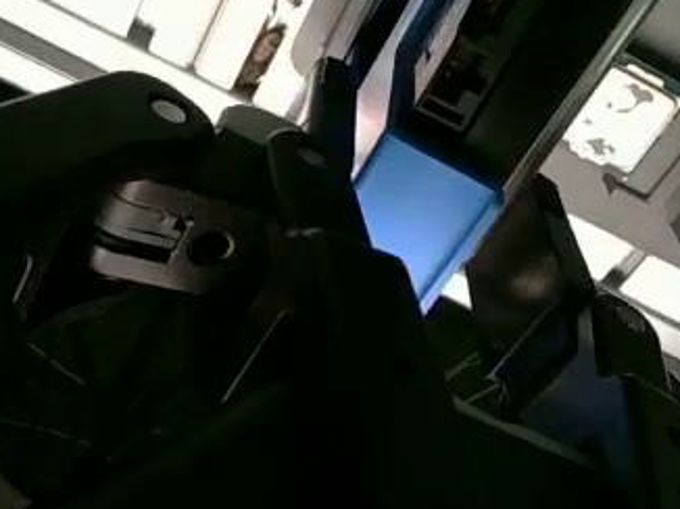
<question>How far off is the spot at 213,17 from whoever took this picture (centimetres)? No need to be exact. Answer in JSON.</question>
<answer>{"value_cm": 28}</answer>
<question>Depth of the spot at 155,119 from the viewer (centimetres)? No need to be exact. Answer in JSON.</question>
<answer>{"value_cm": 10}</answer>
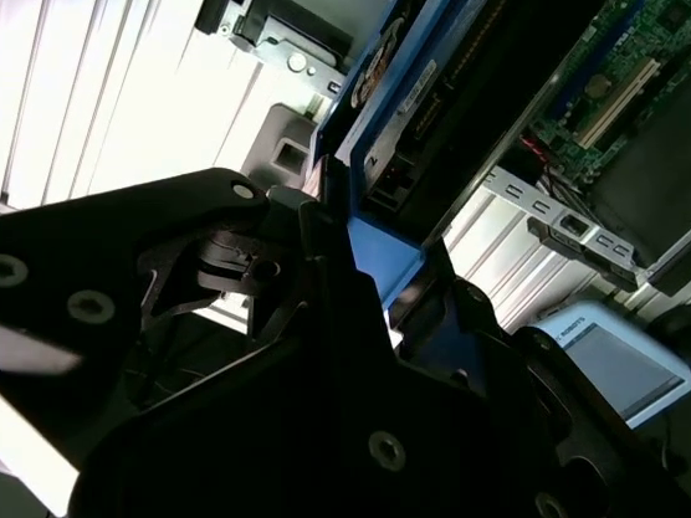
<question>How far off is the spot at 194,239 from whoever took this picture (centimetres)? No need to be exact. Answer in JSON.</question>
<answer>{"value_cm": 9}</answer>
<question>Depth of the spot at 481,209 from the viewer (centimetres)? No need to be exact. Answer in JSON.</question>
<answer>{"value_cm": 50}</answer>
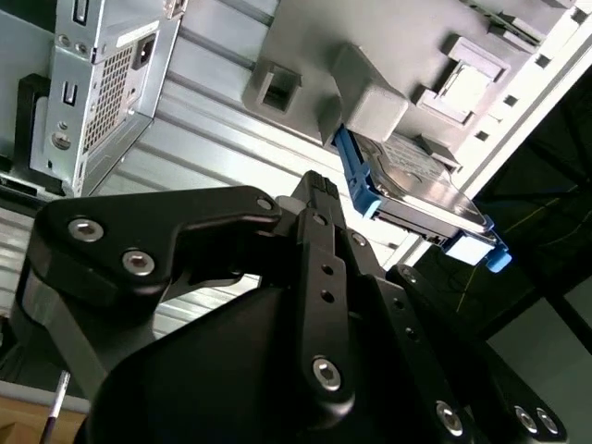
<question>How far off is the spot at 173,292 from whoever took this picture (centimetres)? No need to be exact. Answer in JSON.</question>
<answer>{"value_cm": 9}</answer>
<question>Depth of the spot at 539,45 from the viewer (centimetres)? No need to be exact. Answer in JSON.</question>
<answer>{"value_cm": 29}</answer>
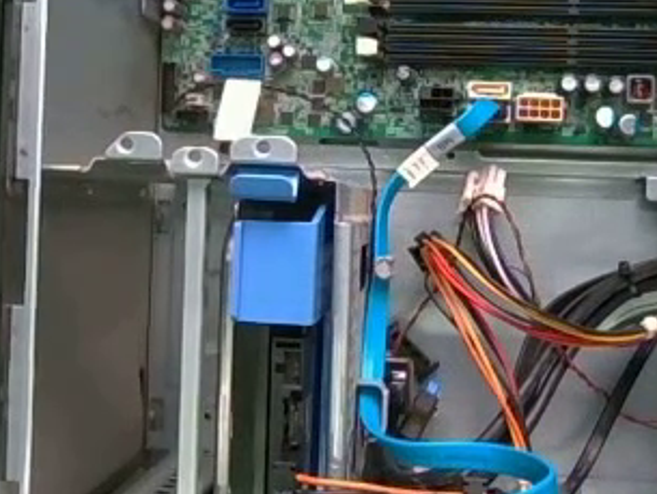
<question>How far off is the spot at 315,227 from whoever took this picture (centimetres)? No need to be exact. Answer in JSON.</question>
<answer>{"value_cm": 22}</answer>
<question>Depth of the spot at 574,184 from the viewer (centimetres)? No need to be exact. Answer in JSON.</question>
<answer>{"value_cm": 35}</answer>
